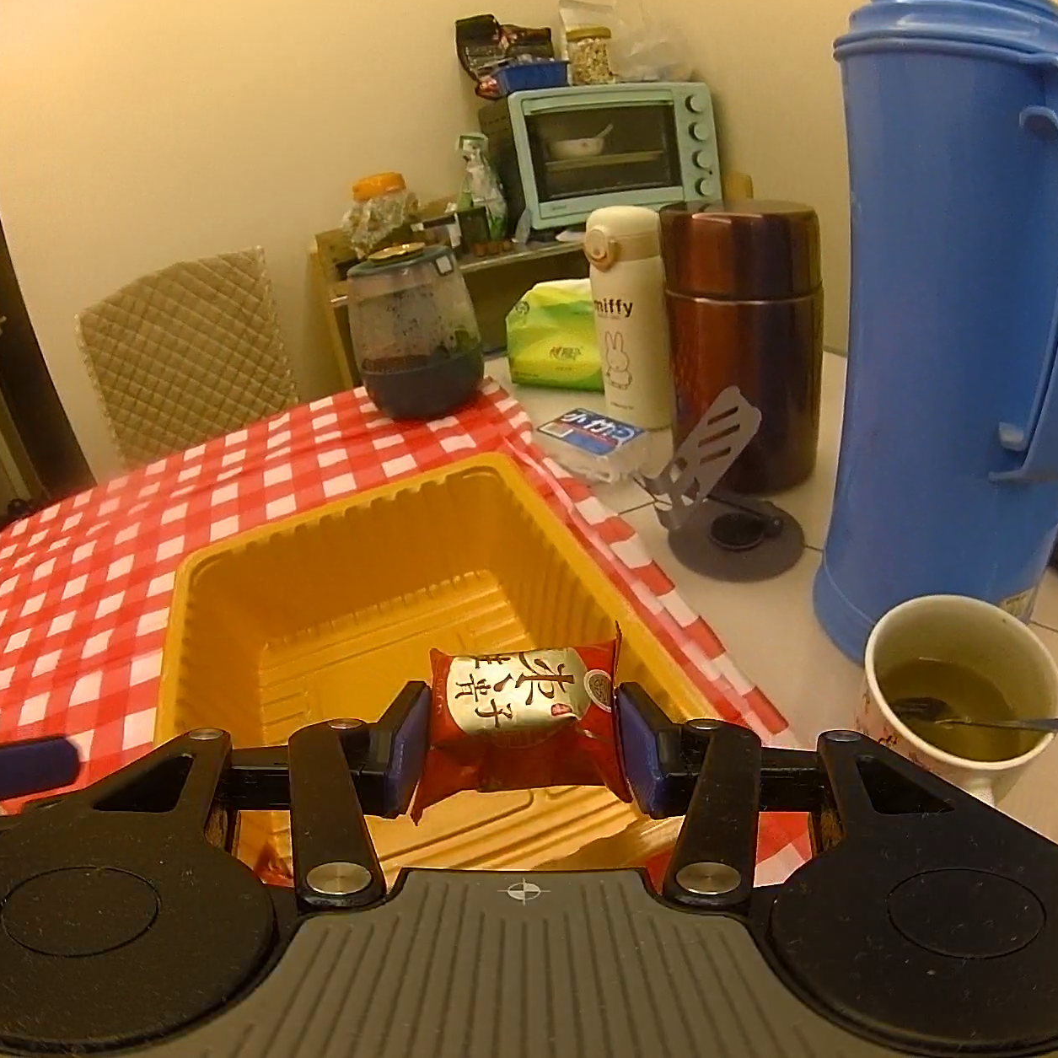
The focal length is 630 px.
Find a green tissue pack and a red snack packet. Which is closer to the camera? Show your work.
Green tissue pack: at (550, 325), depth ≈ 61.2 cm
Red snack packet: at (522, 717), depth ≈ 12.8 cm
Comparison: 12.8 < 61.2
Closer to the camera: red snack packet
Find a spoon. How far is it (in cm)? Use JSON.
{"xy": [929, 709], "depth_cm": 22.0}
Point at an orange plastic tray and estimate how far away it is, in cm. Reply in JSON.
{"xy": [297, 622], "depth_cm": 37.5}
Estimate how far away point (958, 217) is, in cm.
15.6
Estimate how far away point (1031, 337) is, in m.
0.15
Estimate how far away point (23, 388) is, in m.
2.42
